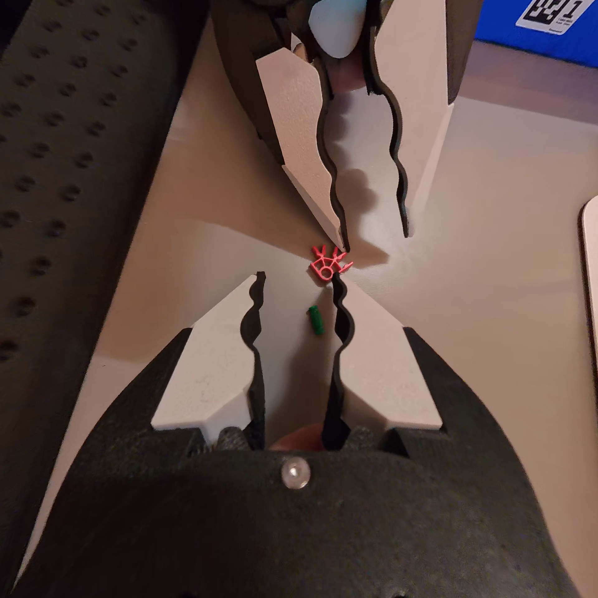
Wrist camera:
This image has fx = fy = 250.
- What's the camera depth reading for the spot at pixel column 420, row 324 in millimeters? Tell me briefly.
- Estimated at 161 millimetres.
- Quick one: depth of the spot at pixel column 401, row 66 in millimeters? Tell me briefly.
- Looks like 98 millimetres.
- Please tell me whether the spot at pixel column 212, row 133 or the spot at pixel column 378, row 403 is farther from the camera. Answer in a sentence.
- The spot at pixel column 212, row 133 sits farther back.
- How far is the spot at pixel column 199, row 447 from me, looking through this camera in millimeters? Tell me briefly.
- 60 millimetres, roughly.
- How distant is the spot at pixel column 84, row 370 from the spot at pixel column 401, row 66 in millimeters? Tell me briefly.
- approx 208 millimetres
